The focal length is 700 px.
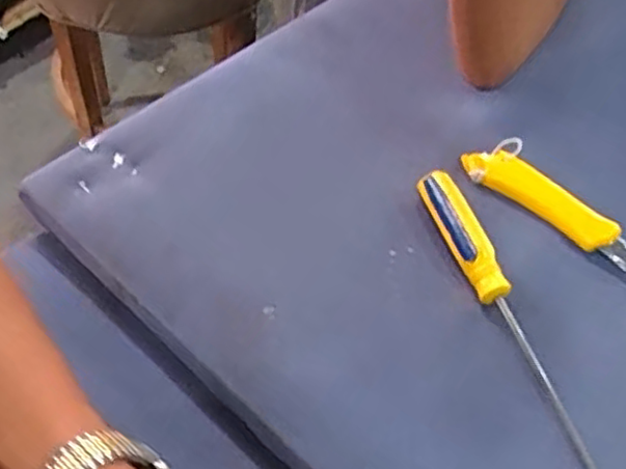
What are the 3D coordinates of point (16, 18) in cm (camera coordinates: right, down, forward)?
(-71.0, -51.6, 168.2)

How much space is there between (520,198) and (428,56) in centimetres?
17.5

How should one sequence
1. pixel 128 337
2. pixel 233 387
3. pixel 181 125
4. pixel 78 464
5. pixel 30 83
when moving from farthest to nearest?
pixel 30 83 > pixel 181 125 > pixel 128 337 > pixel 233 387 > pixel 78 464

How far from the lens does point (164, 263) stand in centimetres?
53.1

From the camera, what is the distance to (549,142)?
63.1cm

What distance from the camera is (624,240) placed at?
1.820 ft

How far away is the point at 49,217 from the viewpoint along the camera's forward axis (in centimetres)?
55.6

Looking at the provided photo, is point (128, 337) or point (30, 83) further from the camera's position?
point (30, 83)

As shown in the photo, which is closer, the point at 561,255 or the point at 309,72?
the point at 561,255

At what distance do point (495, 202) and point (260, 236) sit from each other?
19.7 centimetres

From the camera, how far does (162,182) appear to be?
1.916 ft

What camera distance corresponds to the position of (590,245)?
1.823ft

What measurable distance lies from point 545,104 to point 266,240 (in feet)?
1.011

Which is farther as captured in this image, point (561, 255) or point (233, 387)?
point (561, 255)

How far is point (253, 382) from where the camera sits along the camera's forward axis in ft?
1.572

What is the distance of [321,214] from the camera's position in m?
0.587

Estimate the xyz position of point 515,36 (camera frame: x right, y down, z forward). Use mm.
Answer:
(190, -185, 661)

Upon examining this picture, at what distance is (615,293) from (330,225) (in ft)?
0.744

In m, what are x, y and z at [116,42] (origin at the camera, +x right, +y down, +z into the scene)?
(-0.499, -0.488, 1.787)

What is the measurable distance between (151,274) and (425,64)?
329 millimetres

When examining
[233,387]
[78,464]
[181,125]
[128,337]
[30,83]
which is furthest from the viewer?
[30,83]

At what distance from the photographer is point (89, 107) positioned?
1.348m

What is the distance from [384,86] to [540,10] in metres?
0.182
